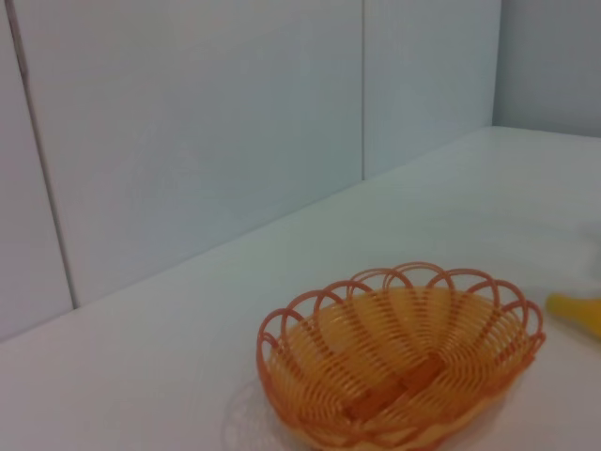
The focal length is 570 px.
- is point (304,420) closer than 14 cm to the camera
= No
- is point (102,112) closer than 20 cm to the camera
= No
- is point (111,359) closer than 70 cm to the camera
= Yes
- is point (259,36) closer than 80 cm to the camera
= Yes
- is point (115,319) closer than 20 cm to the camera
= No
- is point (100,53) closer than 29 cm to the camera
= No
